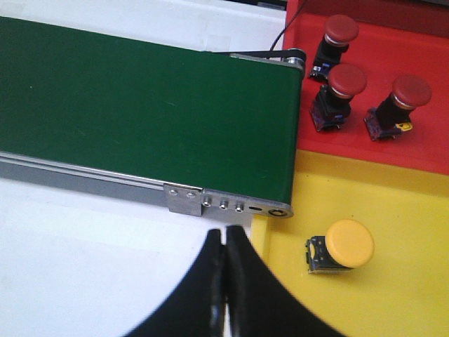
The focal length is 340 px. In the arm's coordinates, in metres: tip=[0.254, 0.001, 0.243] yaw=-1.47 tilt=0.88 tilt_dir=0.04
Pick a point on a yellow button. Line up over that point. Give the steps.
Yellow button: at (349, 242)
Where the gripper would land: (213, 321)
Offset right in the picture ≈ 0.104 m
Offset up in the picture ≈ 0.048 m
Picture right, in the arm's axes = (cos(yaw), sin(yaw)) = (cos(-1.47), sin(-1.47)) = (0.101, -0.995)
Picture up, in the arm's axes = (-sin(yaw), cos(yaw)) = (0.995, 0.101)
Move = offset right × picture right + offset up × picture up = 0.104 × (0.101, -0.995) + 0.048 × (0.995, 0.101) = (0.058, -0.099) m
New position = tip + move = (0.254, 0.001) + (0.058, -0.099) = (0.312, -0.098) m
Length of the move = √(0.058² + (-0.099)²) = 0.115 m
Already lined up (within 0.02 m)? 0.115 ≥ 0.02, so no
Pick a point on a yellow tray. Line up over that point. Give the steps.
Yellow tray: at (395, 296)
Where the gripper would land: (213, 321)
Offset right in the picture ≈ 0.171 m
Offset up in the picture ≈ 0.020 m
Picture right, in the arm's axes = (cos(yaw), sin(yaw)) = (cos(-1.47), sin(-1.47)) = (0.101, -0.995)
Picture up, in the arm's axes = (-sin(yaw), cos(yaw)) = (0.995, 0.101)
Move = offset right × picture right + offset up × picture up = 0.171 × (0.101, -0.995) + 0.020 × (0.995, 0.101) = (0.037, -0.168) m
New position = tip + move = (0.254, 0.001) + (0.037, -0.168) = (0.291, -0.167) m
Length of the move = √(0.037² + (-0.168)²) = 0.172 m
Already lined up (within 0.02 m)? 0.172 ≥ 0.02, so no
